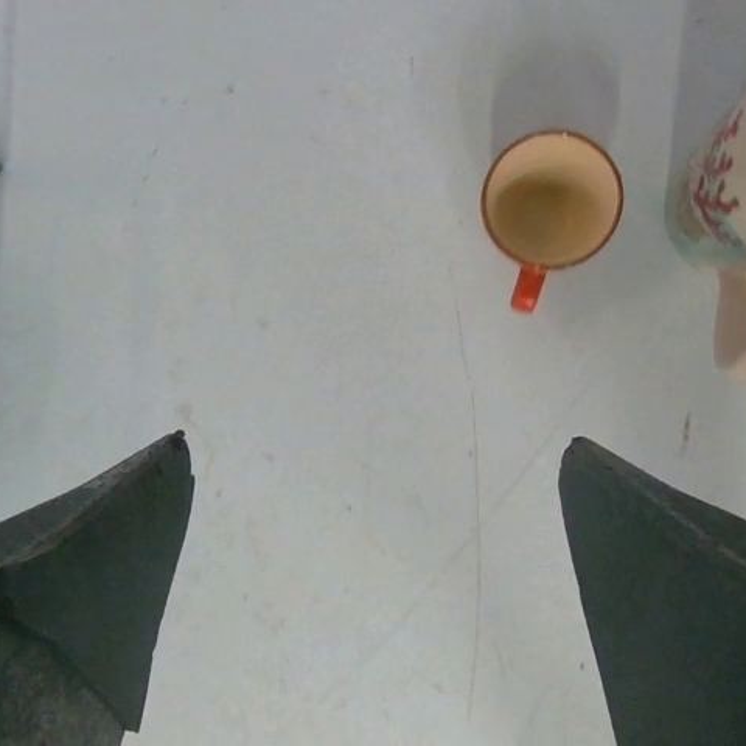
Input: Scanning this image left to right, as in English, would you reach the tan cup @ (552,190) before or after the centre?
Output: after
Input: Should someone behind the camera, looking the same way, grab the tan cup with their right or left hand if they want to reach across their body?
Output: left
